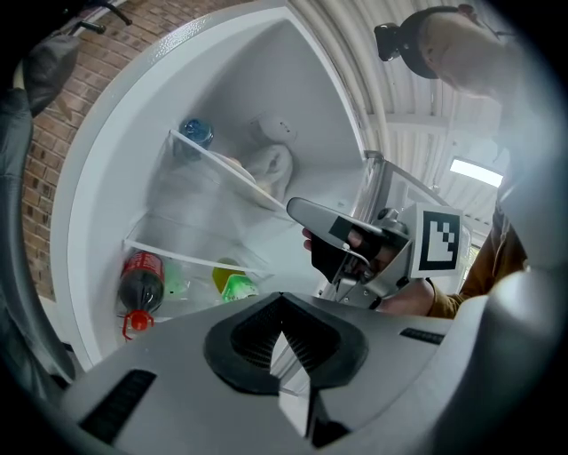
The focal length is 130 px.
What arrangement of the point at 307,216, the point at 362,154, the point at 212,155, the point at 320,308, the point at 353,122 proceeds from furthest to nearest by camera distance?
the point at 362,154 → the point at 353,122 → the point at 212,155 → the point at 307,216 → the point at 320,308

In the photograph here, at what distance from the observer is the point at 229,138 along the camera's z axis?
0.451 m

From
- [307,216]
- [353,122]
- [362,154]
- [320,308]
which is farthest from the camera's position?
[362,154]

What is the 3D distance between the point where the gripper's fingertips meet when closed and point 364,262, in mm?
77

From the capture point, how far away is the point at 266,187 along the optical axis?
17.55 inches

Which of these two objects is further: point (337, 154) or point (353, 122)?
point (337, 154)

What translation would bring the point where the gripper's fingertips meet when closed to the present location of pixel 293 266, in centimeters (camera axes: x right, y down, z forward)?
(2.8, 7.0, 30.5)

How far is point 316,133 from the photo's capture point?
320 mm

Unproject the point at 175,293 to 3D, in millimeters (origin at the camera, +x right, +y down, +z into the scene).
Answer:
(-313, 194, 307)

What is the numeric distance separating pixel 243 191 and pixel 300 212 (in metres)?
0.475

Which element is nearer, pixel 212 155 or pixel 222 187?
pixel 212 155

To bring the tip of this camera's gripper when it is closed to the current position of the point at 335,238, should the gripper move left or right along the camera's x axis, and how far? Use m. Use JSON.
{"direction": "right", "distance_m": 0.042}

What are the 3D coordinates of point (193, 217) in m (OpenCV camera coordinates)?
(-0.336, -0.039, 0.456)

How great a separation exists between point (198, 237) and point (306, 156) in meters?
0.515

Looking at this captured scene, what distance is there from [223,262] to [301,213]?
0.459m

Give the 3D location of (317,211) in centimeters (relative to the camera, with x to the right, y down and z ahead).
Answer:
(3.6, -1.6, 13.3)

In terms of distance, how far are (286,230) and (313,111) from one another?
366 millimetres

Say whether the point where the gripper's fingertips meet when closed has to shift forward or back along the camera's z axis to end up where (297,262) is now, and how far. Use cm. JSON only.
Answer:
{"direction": "forward", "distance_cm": 29.9}

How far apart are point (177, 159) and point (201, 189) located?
0.138 meters

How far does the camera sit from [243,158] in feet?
1.620

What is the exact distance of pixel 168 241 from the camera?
40.3 centimetres

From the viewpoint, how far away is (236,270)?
18.08 inches

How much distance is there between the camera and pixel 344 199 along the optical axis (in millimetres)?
375

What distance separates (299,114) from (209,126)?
21.7 centimetres

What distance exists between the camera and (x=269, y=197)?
1.087 feet

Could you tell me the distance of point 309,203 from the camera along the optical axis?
0.140 meters

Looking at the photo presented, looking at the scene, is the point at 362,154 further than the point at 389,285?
Yes
